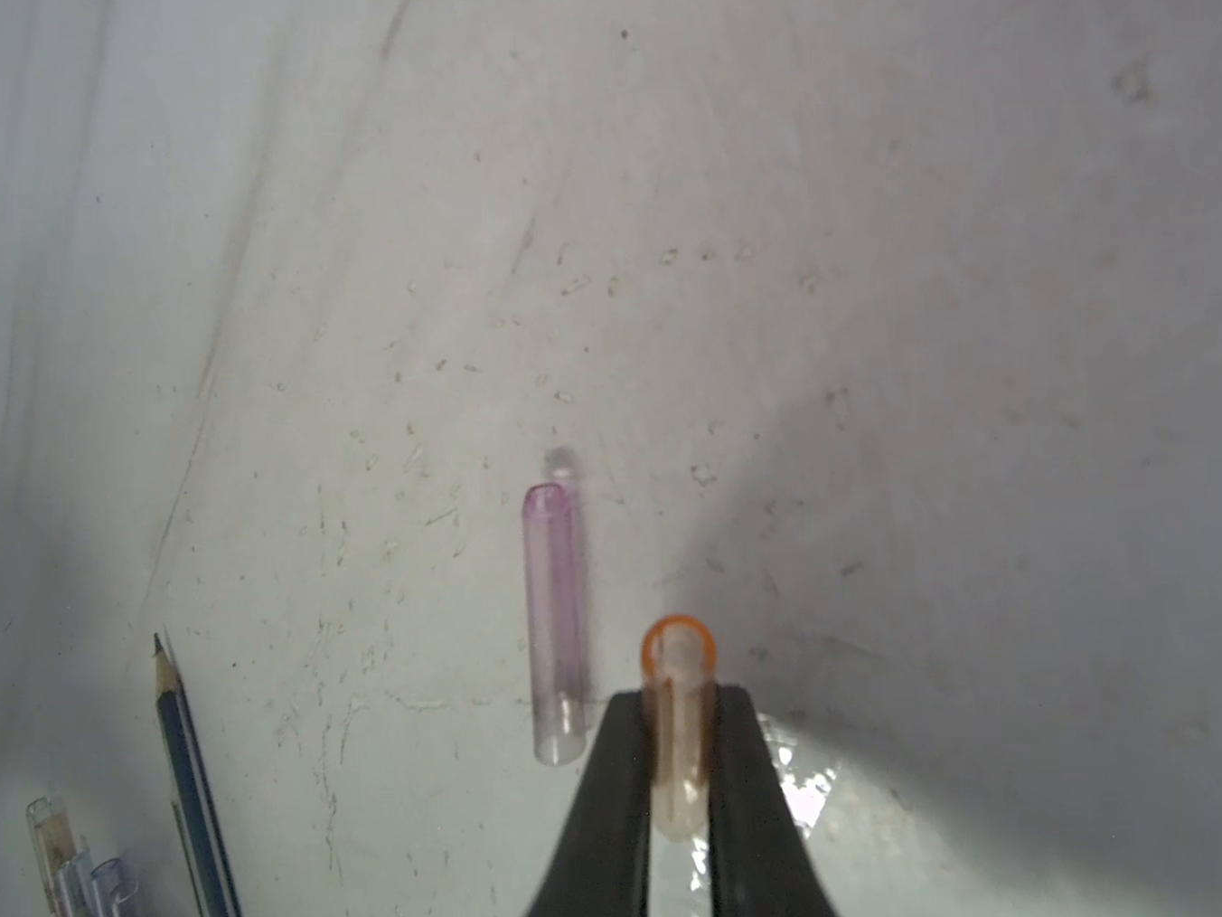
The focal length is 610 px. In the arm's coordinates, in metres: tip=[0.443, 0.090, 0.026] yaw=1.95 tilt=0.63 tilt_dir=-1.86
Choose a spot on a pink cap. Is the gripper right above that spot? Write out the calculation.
Pink cap: pixel (555, 619)
Going straight down, the gripper lands at: (686, 712)
Error right in the image ≈ -0.030 m
Error up in the image ≈ 0.006 m
Image right, in the arm's axes = (cos(yaw), sin(yaw)) = (cos(1.95), sin(1.95)) = (-0.370, 0.929)
Image up, in the arm's axes = (-sin(yaw), cos(yaw)) = (-0.929, -0.370)
Move = error right × image right + error up × image up = -0.030 × (-0.370, 0.929) + 0.006 × (-0.929, -0.370) = (0.006, -0.030) m
Target = tip + move = (0.443, 0.090) + (0.006, -0.030) = (0.449, 0.060) m
Distance to move = √(0.006² + (-0.030)²) = 0.031 m
Lined up (within 0.02 m)? 0.031 ≥ 0.02, so no
